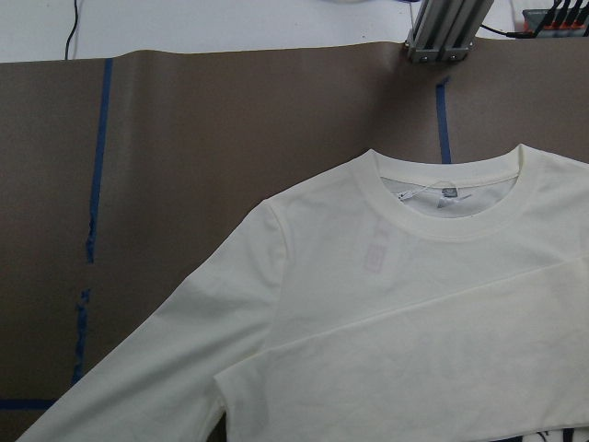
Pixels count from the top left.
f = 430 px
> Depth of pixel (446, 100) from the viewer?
495 millimetres.
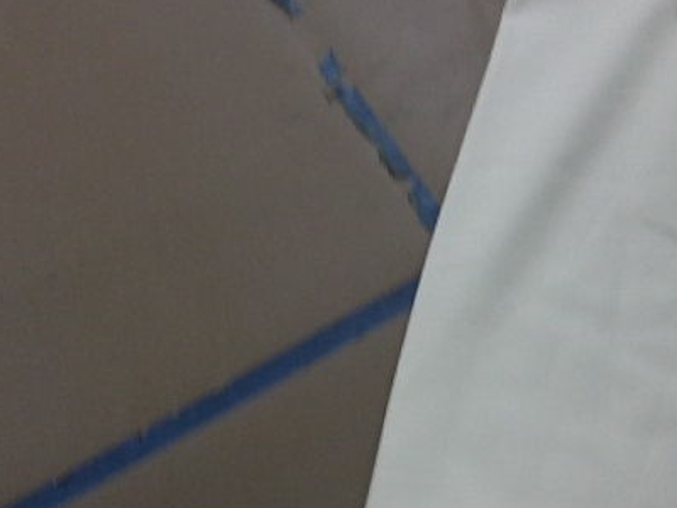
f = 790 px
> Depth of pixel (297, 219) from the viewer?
319 millimetres.
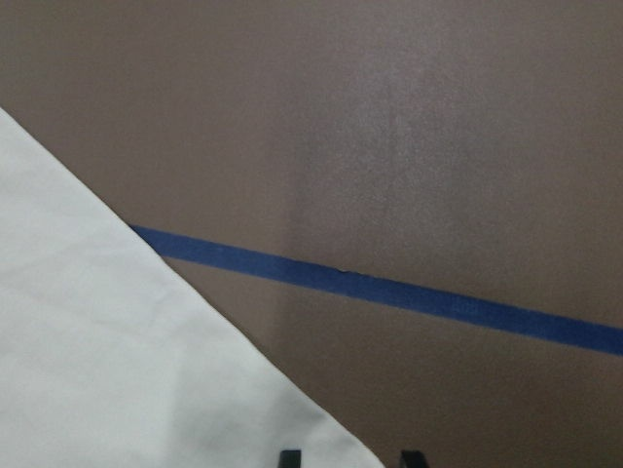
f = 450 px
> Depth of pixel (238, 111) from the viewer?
204 millimetres.
